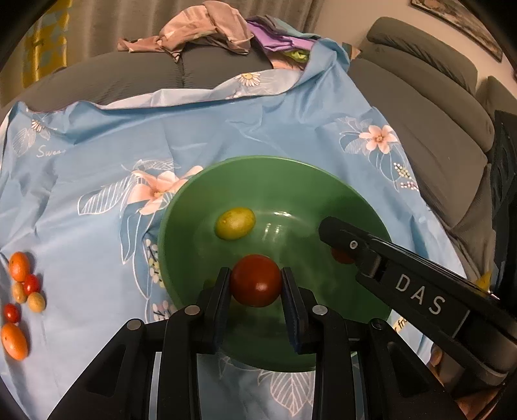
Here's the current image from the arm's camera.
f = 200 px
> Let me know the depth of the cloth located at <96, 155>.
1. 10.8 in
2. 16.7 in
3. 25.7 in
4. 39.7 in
1
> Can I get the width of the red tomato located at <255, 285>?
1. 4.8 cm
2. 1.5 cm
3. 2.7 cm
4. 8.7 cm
3
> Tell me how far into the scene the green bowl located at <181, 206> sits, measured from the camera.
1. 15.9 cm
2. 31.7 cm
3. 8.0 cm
1
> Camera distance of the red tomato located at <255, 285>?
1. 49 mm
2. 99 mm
2
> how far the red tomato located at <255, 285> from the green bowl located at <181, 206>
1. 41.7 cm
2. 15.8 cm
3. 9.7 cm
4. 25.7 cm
3
